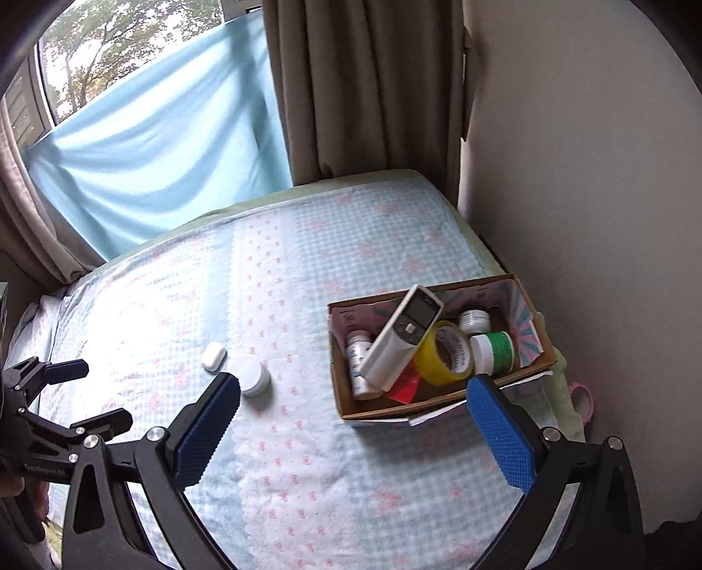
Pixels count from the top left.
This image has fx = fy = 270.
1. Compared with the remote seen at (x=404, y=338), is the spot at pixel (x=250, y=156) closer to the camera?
no
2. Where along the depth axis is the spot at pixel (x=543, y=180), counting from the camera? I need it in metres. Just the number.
0.464
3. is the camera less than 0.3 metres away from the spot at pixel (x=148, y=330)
no
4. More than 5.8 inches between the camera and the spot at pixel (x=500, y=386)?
yes
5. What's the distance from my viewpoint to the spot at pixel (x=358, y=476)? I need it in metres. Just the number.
0.343
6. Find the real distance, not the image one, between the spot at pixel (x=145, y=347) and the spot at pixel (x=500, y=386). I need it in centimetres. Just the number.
72.4
